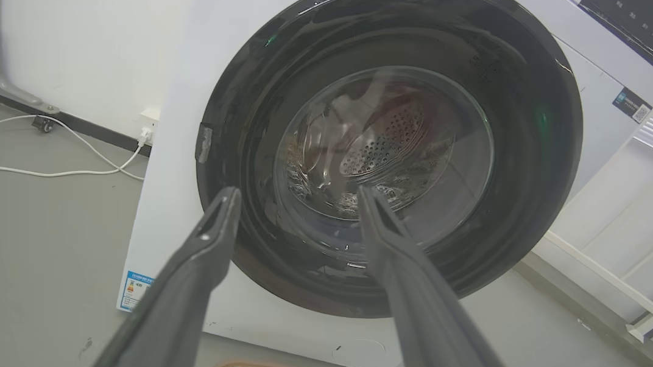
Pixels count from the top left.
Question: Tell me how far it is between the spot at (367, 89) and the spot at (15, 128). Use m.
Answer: 1.157 m.

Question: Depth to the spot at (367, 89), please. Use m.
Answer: 0.397 m.

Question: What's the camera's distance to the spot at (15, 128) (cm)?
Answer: 85.9 cm.

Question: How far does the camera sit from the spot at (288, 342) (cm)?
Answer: 63.6 cm.

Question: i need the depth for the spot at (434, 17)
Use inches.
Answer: 13.0 in.

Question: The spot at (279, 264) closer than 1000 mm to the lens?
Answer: Yes.

